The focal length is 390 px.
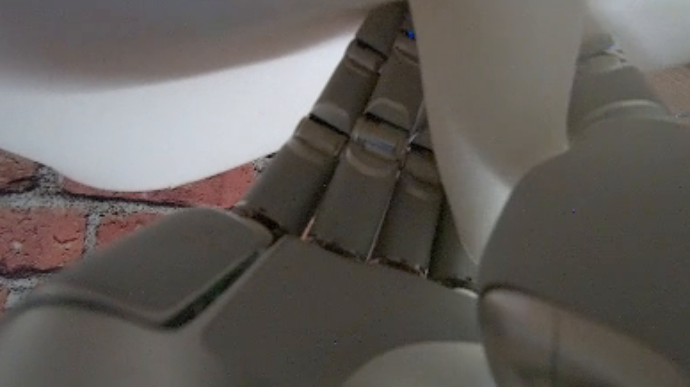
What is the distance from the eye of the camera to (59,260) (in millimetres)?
467

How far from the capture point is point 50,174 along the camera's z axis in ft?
1.507

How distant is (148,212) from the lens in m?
0.493

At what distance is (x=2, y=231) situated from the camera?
44.8 cm
